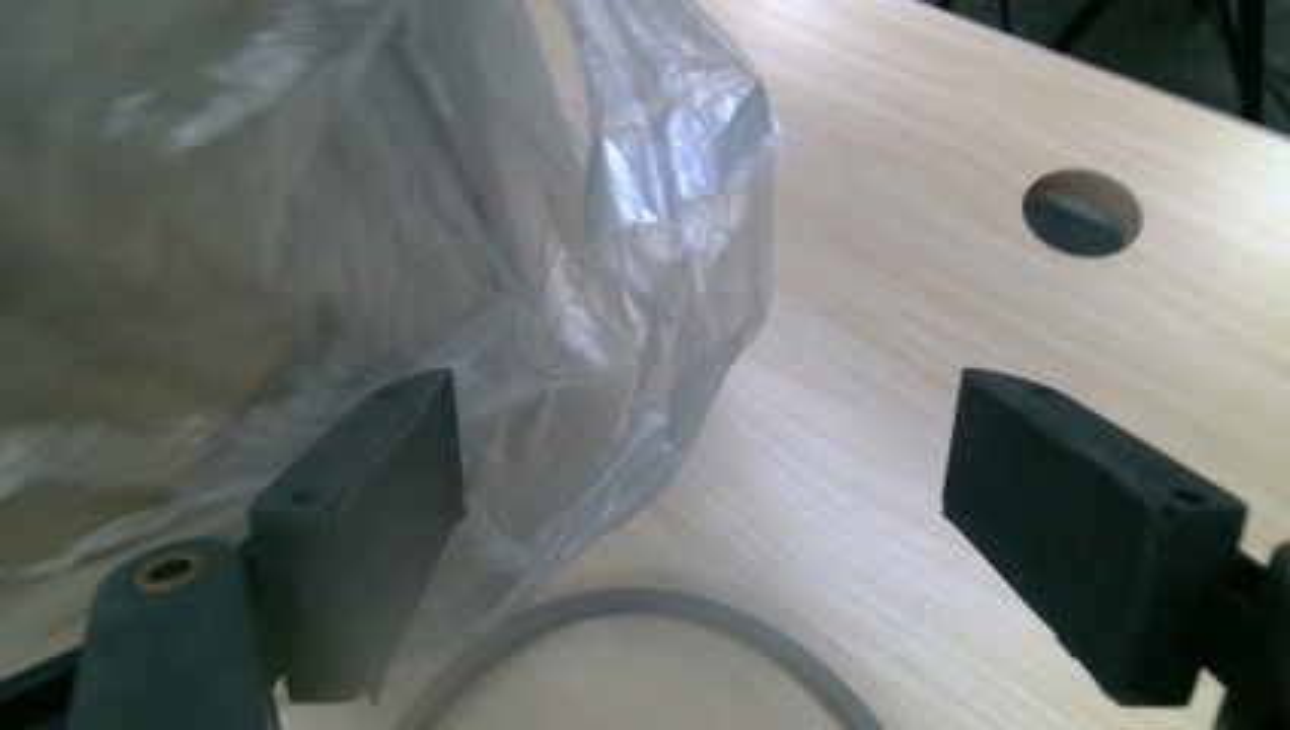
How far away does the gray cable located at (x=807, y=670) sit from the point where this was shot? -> 24.2 cm
